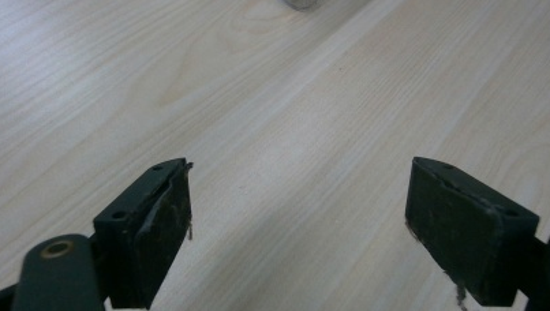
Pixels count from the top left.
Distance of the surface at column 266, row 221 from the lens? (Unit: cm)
approximately 14.2 cm
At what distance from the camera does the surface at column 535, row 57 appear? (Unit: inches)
approximately 7.9 in
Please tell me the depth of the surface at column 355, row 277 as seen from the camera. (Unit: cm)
approximately 13.3 cm
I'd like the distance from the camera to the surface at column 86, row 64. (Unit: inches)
approximately 7.2 in
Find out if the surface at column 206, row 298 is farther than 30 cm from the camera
no
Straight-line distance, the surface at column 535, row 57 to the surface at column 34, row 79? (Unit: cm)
approximately 32.4 cm
